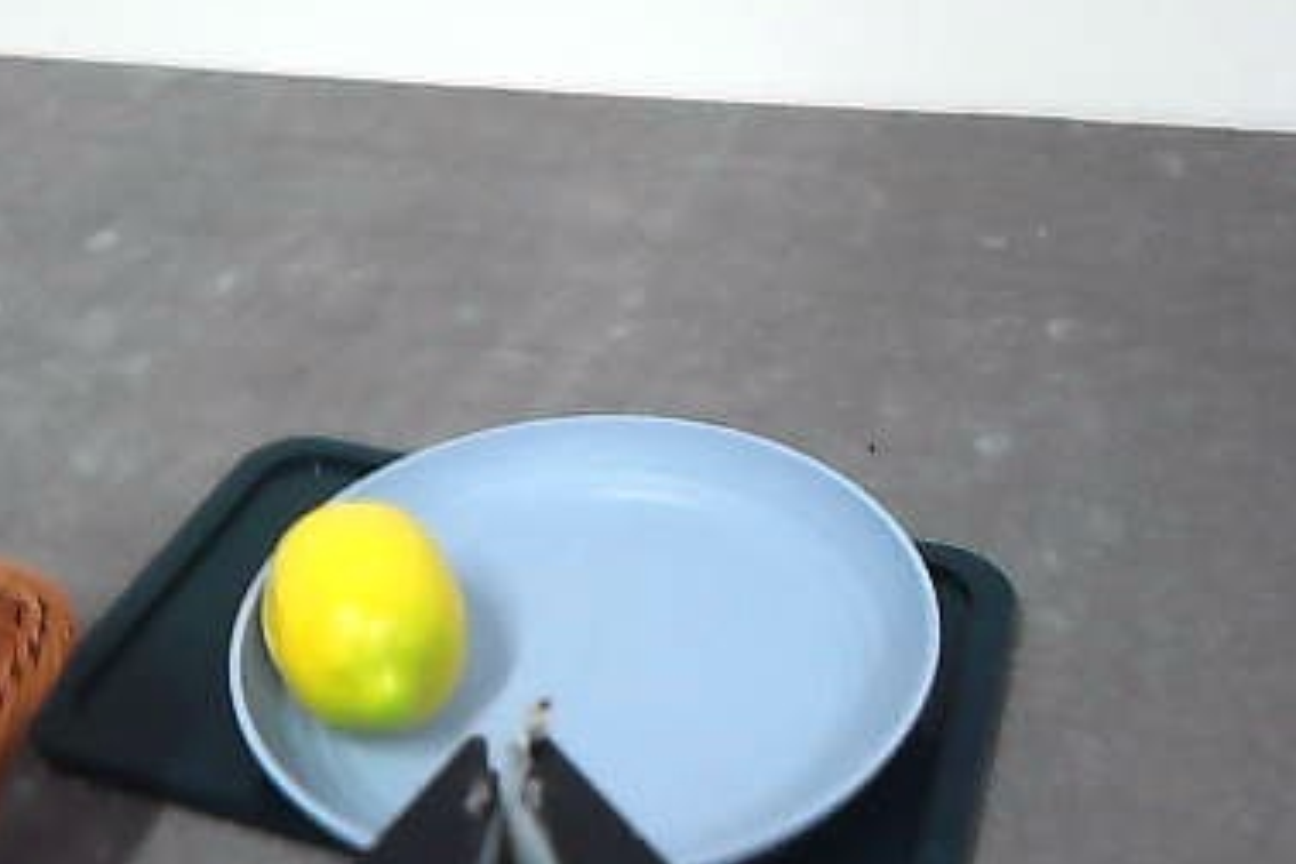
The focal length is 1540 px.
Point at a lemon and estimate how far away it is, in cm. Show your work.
Position in the image: (361, 612)
Edges: (363, 502), (363, 732)
Size in pixels = 732 - 502 = 230 px
Real size: about 6.5 cm
Distance = focal length * real size / size in pixels = 1540 * 6.5 / 230 = 43.5 cm
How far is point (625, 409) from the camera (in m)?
0.576
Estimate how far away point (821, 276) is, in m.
0.641
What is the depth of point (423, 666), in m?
0.415
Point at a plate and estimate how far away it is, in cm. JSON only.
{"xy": [711, 605], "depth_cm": 46.6}
